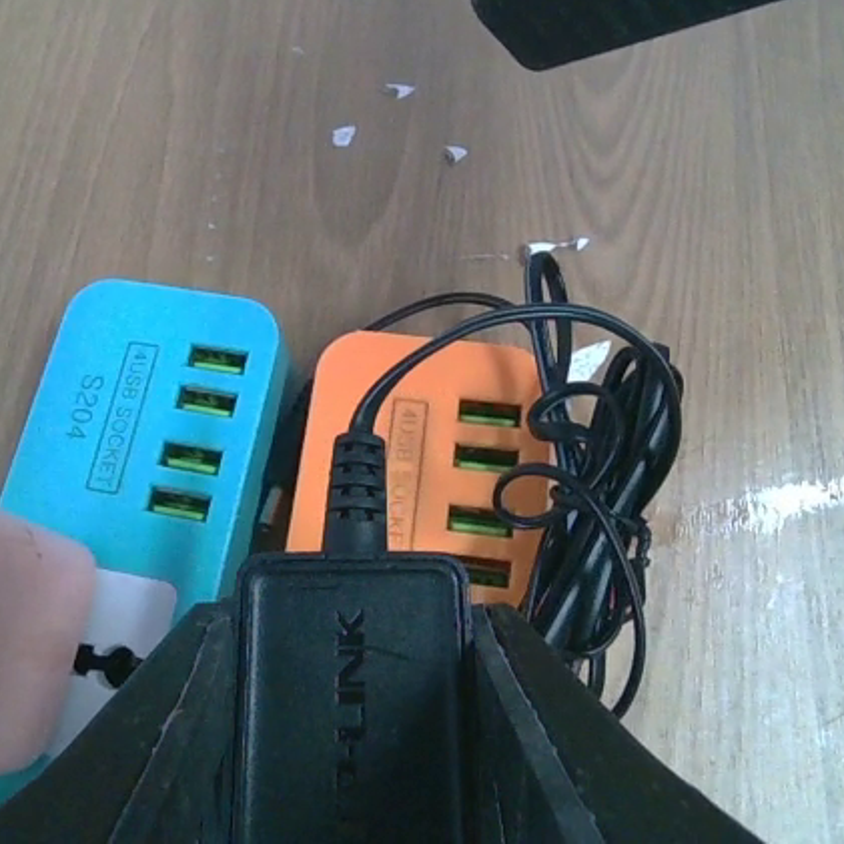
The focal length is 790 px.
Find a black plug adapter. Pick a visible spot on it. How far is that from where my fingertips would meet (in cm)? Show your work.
Where the fingertips would meet: at (352, 653), depth ≈ 9.5 cm
Black plug adapter: at (355, 664), depth ≈ 8.1 cm
Ahead = object depth - fingertip depth = 8.1 - 9.5 = -1.4 cm
Right of the fingertips ≈ 0.0 cm
Down from the fingertips ≈ -0.4 cm
Straight-line distance = √(ahead² + right² + down²) = √((-1.4)² + 0.0² + (-0.4)²) = 1.5 cm
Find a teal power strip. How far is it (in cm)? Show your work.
Pixel: (141, 454)
Edge pixels: (108, 570), (203, 293)
Size in the image = √((203 - 108)² + (570 - 293)²) = 293 px
Actual size ≈ 6.0 cm
Distance from the camera = focal length × actual size / size in the image = 790 × 6.0 / 293 = 16.2 cm
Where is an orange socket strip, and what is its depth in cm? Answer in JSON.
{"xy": [454, 422], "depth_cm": 15.7}
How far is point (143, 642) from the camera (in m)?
0.145
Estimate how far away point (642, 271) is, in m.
0.201
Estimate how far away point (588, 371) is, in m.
0.191
